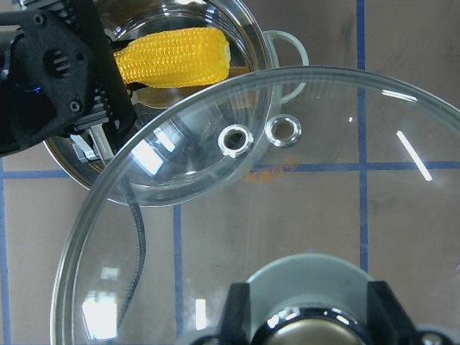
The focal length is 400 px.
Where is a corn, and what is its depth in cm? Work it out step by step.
Position in the image: (191, 57)
Edges: (169, 31), (175, 86)
Size in pixels = √((175 - 169)² + (86 - 31)²) = 55 px
Real size ≈ 5.0 cm
Distance from the camera = focal length × real size / size in pixels = 400 × 5.0 / 55 = 36.4 cm
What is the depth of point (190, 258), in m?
0.50
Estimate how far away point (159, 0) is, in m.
0.42
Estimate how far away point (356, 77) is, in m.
0.21
